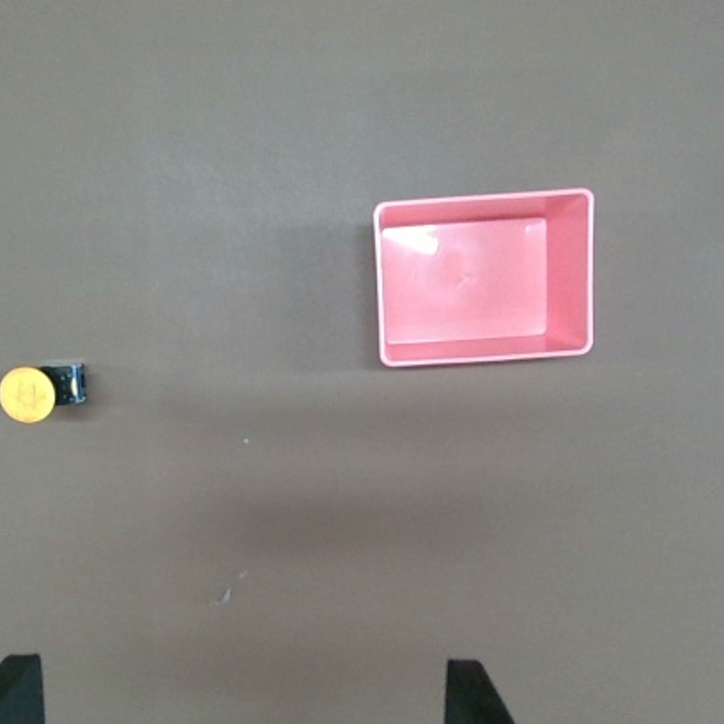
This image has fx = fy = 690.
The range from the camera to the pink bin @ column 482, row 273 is 52.3 cm.
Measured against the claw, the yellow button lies left.
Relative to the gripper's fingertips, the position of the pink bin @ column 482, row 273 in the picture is higher.
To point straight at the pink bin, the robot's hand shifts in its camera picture up.
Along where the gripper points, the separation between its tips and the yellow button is 31.7 cm.
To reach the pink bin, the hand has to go right.
